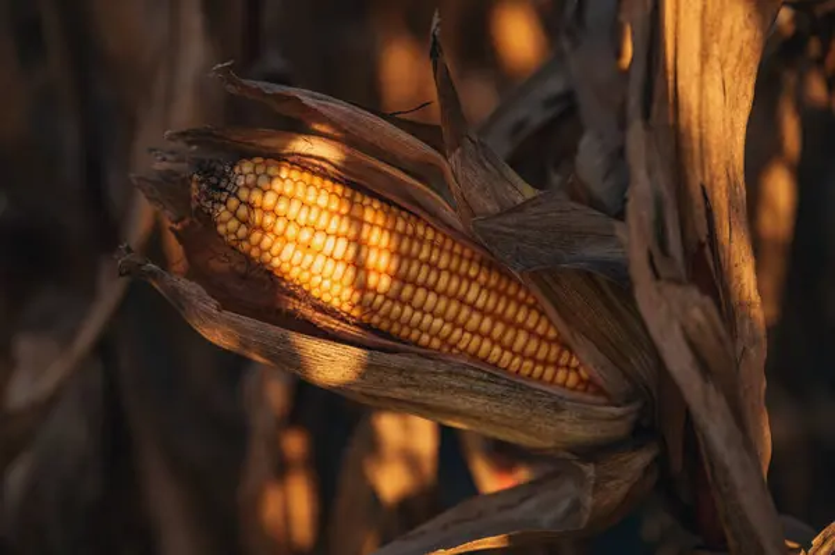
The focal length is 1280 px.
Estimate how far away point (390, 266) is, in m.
0.47
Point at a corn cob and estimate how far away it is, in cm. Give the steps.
Location: (386, 269)
Opposite edges: (196, 171), (600, 391)
Apparent size = sqrt((600 - 196)^2 + (391 - 171)^2) = 460 px
Actual size: about 17.0 cm
Distance = focal length * actual size / apparent size = 1280 * 17.0 / 460 = 47.3 cm
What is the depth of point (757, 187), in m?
0.60
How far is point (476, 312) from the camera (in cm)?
48.5
